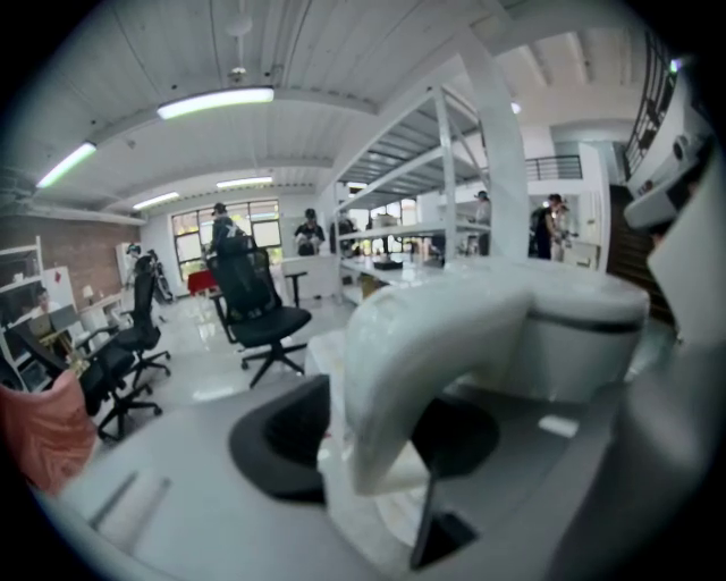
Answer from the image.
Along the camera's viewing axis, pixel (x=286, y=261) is 2.13 meters out.
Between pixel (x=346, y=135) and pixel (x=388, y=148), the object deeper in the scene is pixel (x=346, y=135).
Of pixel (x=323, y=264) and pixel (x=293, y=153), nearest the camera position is pixel (x=323, y=264).
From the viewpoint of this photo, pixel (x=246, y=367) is 1.21 meters away.
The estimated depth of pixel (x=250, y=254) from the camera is 1.27 meters.
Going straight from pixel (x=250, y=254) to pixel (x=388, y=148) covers 1.63 meters.
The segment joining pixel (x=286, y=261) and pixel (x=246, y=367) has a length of 1.39 meters.
